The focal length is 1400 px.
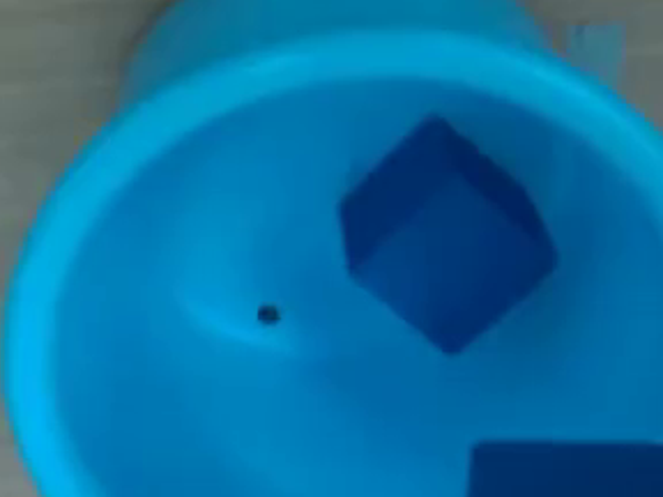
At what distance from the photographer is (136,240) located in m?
0.243

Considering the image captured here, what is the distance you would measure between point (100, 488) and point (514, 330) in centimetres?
8.4

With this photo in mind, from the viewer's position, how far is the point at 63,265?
18.4 cm

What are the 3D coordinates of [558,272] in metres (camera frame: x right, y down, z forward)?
(0.039, 0.004, 0.244)

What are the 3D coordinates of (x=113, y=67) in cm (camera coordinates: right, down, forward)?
(-3.9, -3.2, 24.8)

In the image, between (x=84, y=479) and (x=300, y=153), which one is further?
(x=300, y=153)

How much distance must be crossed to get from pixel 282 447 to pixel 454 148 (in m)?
0.060

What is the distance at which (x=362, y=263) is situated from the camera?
0.761 feet

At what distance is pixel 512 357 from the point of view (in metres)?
0.247

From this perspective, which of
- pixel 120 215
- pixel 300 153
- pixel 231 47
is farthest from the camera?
pixel 300 153

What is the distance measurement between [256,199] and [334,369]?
0.037 meters

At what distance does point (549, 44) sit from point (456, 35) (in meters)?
0.083

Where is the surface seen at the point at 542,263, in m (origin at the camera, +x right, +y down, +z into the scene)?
(0.034, 0.002, 0.232)

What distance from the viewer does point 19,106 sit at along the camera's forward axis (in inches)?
9.88

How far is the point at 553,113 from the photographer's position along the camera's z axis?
0.175 m

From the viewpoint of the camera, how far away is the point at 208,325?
0.870 feet

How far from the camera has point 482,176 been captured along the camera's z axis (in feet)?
0.776

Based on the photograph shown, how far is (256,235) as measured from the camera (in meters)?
0.259

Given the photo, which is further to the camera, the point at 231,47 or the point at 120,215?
the point at 120,215

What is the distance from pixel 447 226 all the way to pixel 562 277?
0.026 meters

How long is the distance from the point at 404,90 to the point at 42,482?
93 millimetres

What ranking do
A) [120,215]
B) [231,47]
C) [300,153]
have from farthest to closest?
[300,153] → [120,215] → [231,47]
